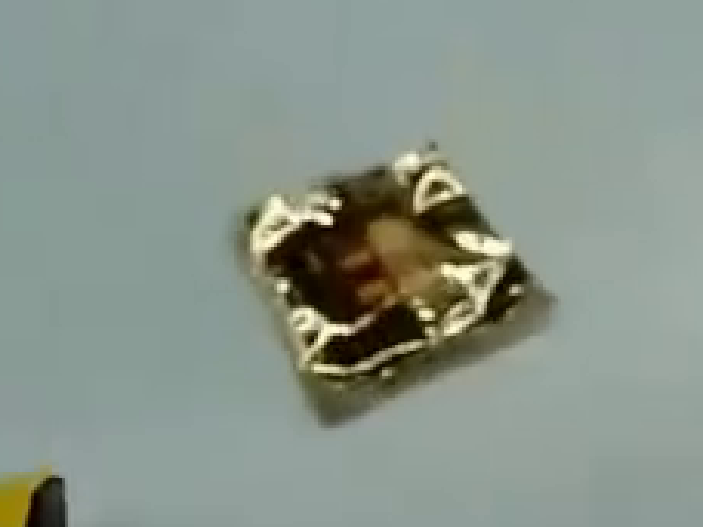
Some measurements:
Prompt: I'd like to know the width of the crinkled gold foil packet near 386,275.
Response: Roughly 6.1 centimetres.

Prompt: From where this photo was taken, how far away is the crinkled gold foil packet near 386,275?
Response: Roughly 16.6 centimetres.

